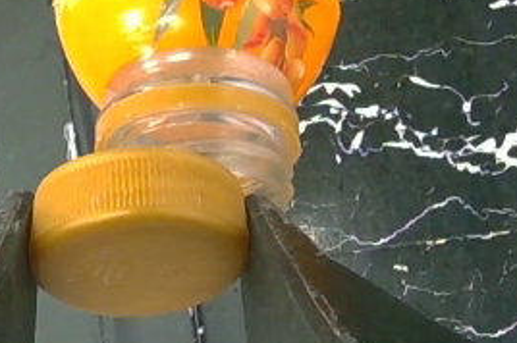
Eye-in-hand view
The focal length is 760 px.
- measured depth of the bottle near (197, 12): 14.3 centimetres.
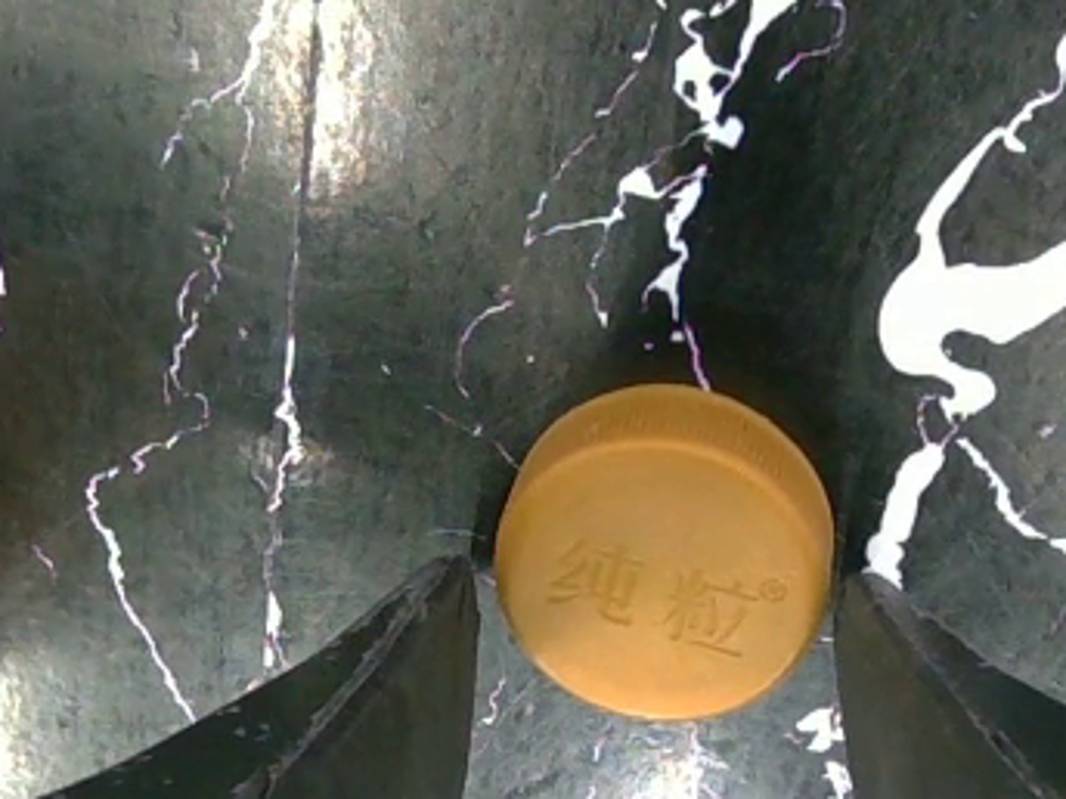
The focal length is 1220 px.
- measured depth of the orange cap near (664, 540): 13.4 centimetres.
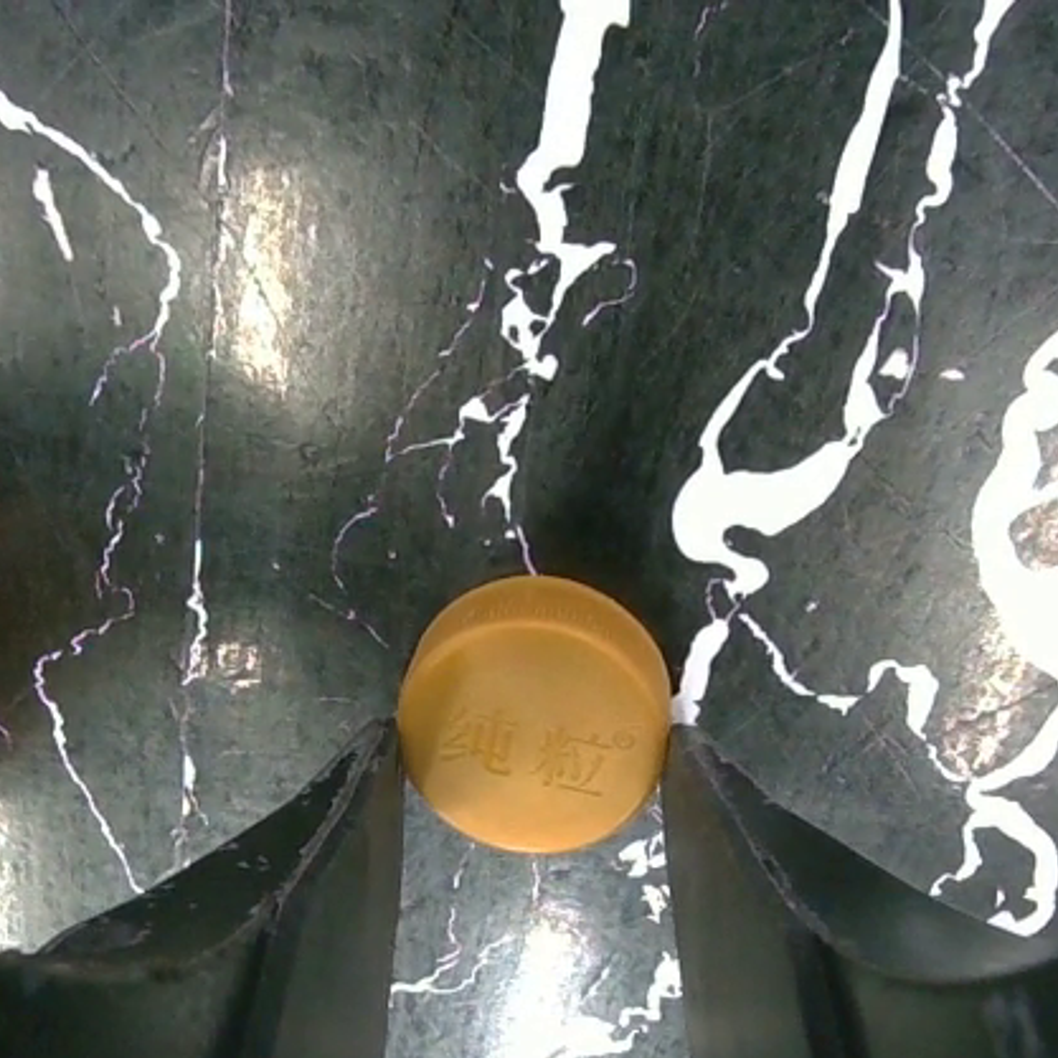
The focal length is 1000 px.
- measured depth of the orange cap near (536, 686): 13.1 centimetres.
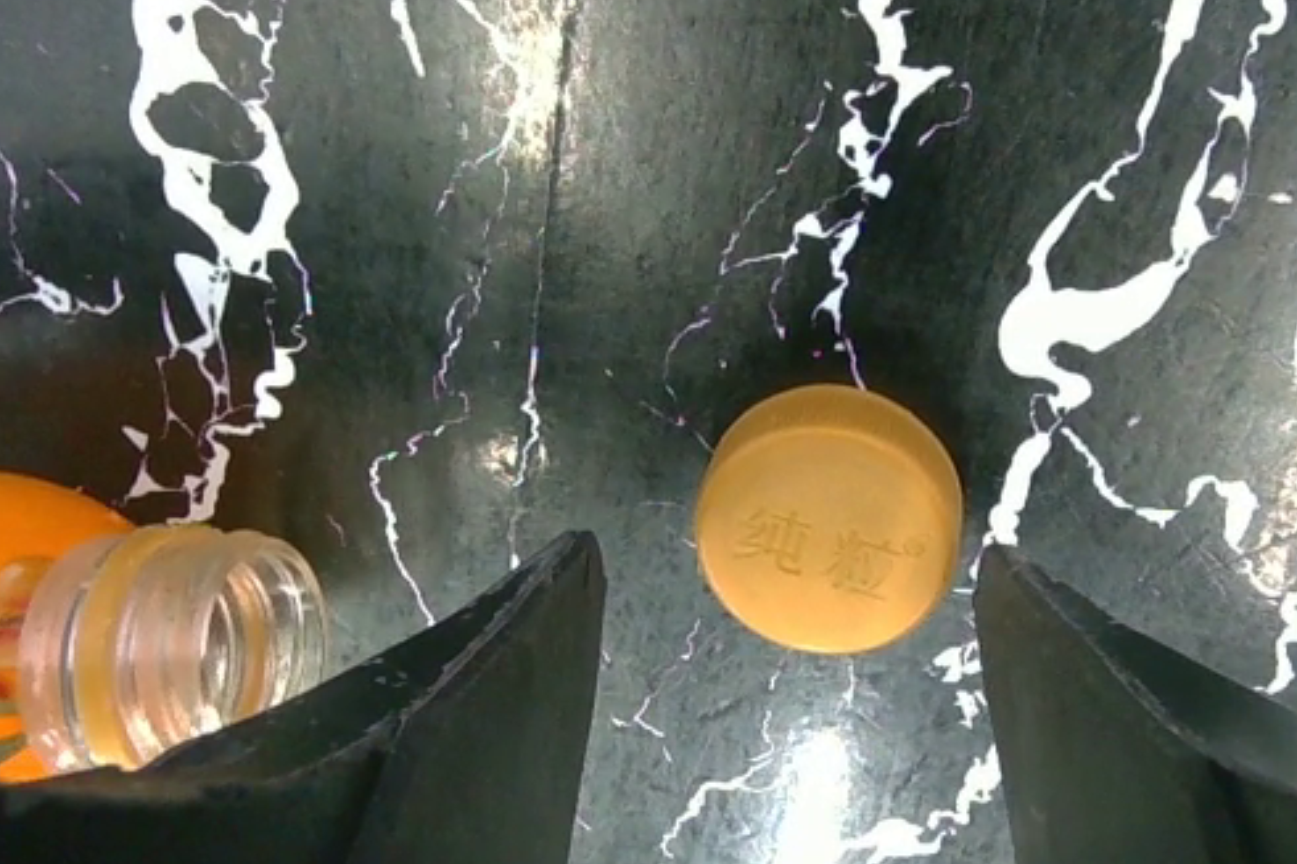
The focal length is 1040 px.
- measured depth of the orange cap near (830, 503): 14.1 centimetres.
